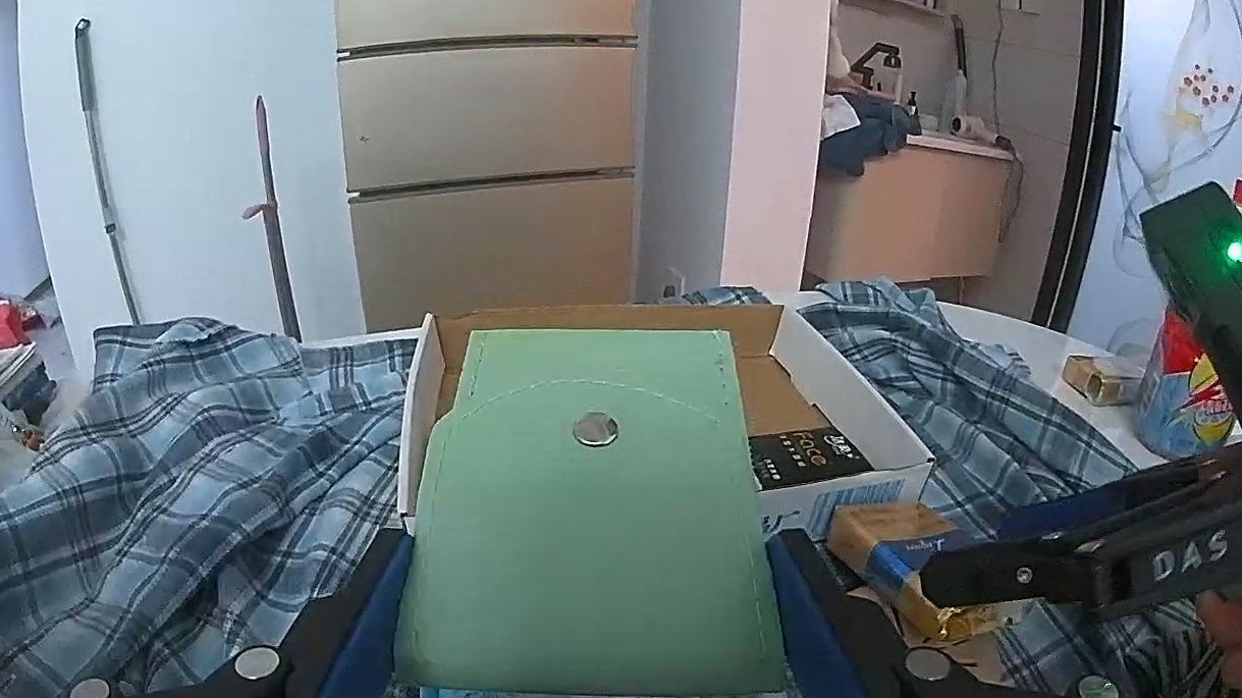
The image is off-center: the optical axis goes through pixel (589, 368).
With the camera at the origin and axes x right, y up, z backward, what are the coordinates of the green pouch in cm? -0.4, -3.5, -11.0
